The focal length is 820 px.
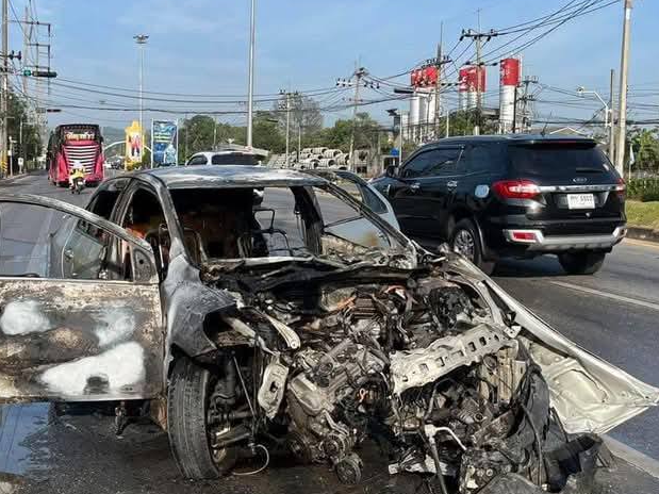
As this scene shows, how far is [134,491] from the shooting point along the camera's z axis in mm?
3785

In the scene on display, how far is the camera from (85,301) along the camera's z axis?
3778 millimetres

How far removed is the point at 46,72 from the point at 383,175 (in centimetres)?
6084

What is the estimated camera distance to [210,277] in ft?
13.5

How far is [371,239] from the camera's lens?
5782mm

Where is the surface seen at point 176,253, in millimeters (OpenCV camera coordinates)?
(-795, 35, 4252)

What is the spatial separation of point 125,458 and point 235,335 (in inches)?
43.0

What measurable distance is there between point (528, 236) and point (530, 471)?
5840 millimetres

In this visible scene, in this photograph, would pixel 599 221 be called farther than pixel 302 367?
Yes

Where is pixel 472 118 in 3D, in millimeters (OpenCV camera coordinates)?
(11703, -10567, 67737)

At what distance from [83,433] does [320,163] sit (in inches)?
1487

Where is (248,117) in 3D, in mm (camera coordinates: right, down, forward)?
(-4512, -7211, 45464)

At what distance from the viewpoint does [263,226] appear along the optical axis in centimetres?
617

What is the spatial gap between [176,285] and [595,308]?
5.40 m

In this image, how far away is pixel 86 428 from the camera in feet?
15.3

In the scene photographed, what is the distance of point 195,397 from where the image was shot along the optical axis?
3702mm

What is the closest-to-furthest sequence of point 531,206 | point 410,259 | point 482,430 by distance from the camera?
point 482,430
point 410,259
point 531,206

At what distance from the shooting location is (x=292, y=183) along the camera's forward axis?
531 centimetres

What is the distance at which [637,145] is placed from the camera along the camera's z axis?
53953mm

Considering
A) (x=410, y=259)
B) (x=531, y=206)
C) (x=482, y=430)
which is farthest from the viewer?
(x=531, y=206)

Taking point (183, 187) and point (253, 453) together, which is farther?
point (183, 187)

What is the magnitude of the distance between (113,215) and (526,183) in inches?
206

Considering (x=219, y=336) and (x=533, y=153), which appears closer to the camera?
(x=219, y=336)
